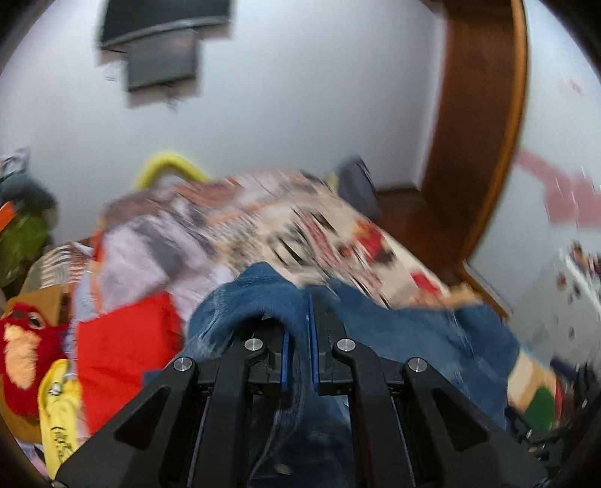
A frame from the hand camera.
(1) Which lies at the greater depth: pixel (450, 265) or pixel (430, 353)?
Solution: It would be pixel (450, 265).
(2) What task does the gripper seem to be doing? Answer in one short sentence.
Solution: It seems to be handling a piece of blue denim clothing, perhaps to fold or tidy it.
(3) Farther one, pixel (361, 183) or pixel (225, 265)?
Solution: Pixel (361, 183), I'd say.
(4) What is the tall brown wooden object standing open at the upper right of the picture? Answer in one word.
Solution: Door
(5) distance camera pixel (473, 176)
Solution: Around 141.3 centimeters.
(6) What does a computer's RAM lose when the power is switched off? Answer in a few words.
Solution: The data stored in it
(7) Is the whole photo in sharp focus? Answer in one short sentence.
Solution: No, much of the scene looks soft and blurry.
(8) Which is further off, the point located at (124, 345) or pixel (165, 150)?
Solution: It would be pixel (165, 150).
